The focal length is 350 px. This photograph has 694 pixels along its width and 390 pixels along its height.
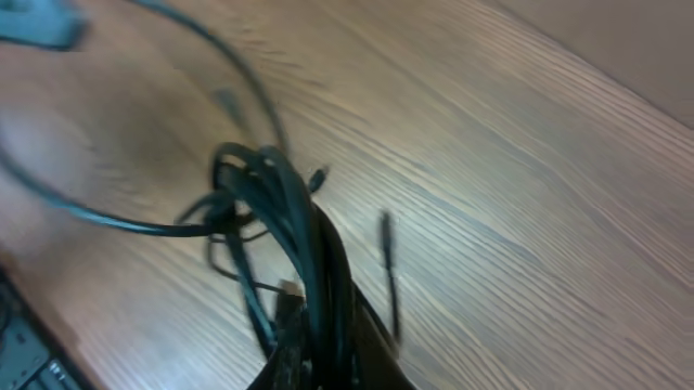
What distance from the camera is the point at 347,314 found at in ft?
0.26

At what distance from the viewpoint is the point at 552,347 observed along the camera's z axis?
0.40 m

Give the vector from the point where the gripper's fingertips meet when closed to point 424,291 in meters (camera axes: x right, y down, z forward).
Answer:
(0.098, 0.085, 0.332)

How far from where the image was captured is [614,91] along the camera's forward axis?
45.8cm

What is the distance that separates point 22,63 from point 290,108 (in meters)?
0.44

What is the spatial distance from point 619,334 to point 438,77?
14.96 inches

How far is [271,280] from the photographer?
17.55 inches

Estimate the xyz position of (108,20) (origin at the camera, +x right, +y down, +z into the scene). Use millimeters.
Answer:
(-373, -275, 552)

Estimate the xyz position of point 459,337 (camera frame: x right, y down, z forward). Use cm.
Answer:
(13.5, 17.0, 41.2)

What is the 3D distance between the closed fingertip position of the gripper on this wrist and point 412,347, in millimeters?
361

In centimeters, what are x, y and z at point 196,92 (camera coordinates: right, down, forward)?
(-21.5, -14.7, 51.1)

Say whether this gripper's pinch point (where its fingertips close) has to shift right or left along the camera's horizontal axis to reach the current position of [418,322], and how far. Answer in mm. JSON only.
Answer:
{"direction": "right", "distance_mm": 89}

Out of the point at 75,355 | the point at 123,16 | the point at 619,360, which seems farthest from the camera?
the point at 123,16

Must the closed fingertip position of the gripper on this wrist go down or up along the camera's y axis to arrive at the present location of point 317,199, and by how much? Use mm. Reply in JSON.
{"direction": "up", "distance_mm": 26}

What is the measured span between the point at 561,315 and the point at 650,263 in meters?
0.12

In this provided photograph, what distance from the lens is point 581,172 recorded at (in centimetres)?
44.0

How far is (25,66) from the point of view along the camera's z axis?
547mm

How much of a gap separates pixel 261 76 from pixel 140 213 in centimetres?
25.6

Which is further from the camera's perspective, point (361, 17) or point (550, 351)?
point (361, 17)

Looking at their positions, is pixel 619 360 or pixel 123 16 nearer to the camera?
pixel 619 360

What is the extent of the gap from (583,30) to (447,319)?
1.317ft

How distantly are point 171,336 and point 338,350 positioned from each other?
45.3 cm

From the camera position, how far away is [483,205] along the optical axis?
44.2 cm

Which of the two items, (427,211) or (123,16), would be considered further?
(123,16)

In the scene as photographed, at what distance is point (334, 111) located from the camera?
0.49 m

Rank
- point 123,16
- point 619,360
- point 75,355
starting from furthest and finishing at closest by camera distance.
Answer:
point 123,16 → point 75,355 → point 619,360

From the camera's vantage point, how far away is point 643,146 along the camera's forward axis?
0.44 metres
